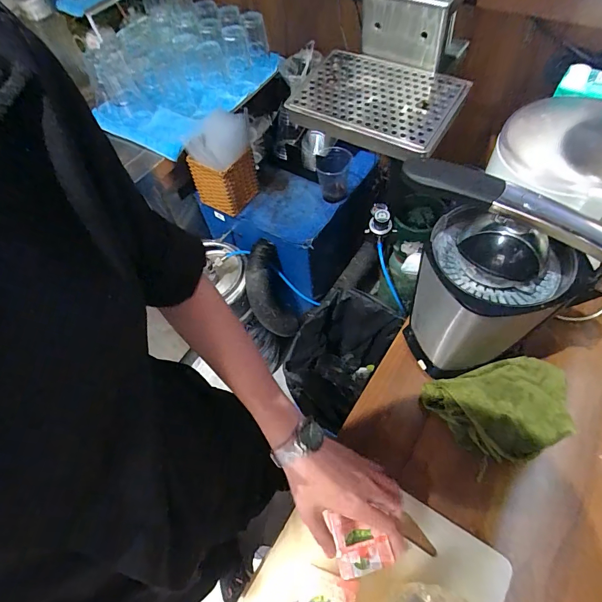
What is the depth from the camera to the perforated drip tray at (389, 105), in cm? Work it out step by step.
Opposite edges: (302, 81), (450, 125)
Real size parallel to the image plane ≈ 23.5 cm
Size in pixels = √((450 - 302)² + (125 - 81)²) = 154 px
Focal length ≈ 370 px
Distance = focal length × real size / size in pixels = 370 × 23.5 / 154 = 56.5 cm
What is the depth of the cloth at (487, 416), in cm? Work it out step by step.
Opposite edges: (419, 400), (567, 400)
Real size parallel to the image plane ≈ 20.4 cm
Size in pixels = 567 - 419 = 148 px
Distance = focal length × real size / size in pixels = 370 × 20.4 / 148 = 51.0 cm
